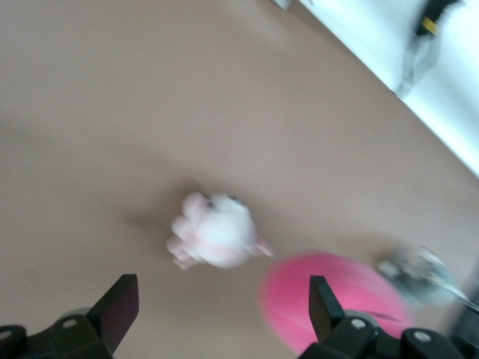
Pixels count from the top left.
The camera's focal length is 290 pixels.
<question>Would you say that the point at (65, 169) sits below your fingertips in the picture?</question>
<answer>No.</answer>
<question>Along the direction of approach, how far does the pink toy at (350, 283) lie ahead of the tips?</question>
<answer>Looks like 8.1cm.</answer>
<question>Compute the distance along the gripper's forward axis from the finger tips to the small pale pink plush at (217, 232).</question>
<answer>26.9cm ahead.</answer>
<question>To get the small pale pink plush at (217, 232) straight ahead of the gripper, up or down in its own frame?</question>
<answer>You'd move down.</answer>
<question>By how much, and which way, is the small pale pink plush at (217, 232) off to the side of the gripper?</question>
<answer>2.7cm left, approximately.</answer>
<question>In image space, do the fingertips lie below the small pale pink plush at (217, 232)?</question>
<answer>Yes.</answer>
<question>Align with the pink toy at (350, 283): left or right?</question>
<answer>right</answer>
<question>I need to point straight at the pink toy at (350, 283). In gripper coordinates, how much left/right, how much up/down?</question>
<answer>The gripper should go 10.3cm right and 3.1cm down.</answer>
